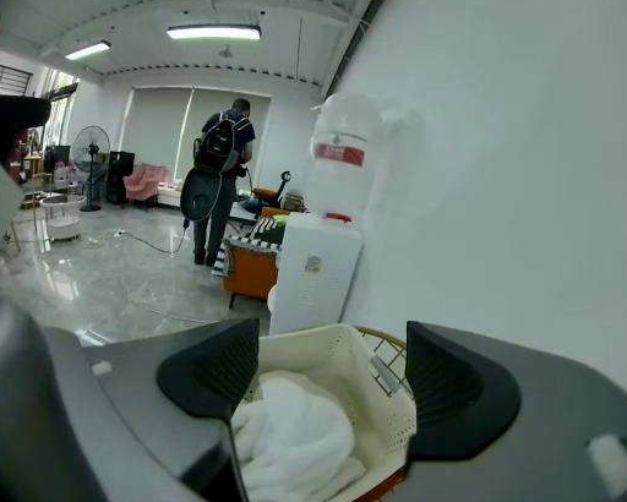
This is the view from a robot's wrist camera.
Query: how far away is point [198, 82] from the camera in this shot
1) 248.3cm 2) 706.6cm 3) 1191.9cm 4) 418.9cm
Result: 1
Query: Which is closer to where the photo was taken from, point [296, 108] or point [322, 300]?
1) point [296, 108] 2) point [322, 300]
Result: 2
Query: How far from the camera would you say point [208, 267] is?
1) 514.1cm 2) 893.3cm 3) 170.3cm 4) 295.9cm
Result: 3
